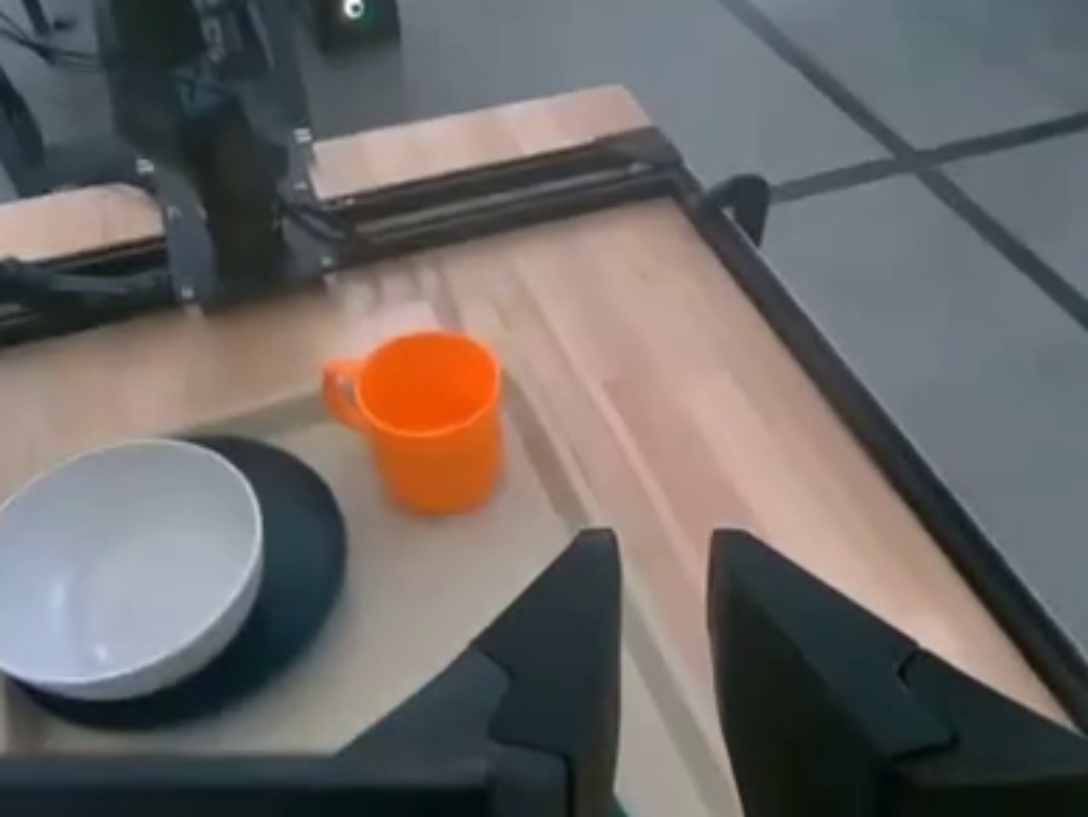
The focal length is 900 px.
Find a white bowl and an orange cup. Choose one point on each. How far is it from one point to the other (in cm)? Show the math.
White bowl: at (110, 577), depth ≈ 52.5 cm
Orange cup: at (415, 395), depth ≈ 57.6 cm
Offset in the image plane ≈ 20.2 cm
Depth offset = 57.6 − 52.5 = 5.1 cm
Distance = √(offset in the image plane² + depth offset²) = √(20.2² + 5.1²) = 20.8 cm
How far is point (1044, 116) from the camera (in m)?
2.666
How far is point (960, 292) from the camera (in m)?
2.151
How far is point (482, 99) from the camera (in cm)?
265.7
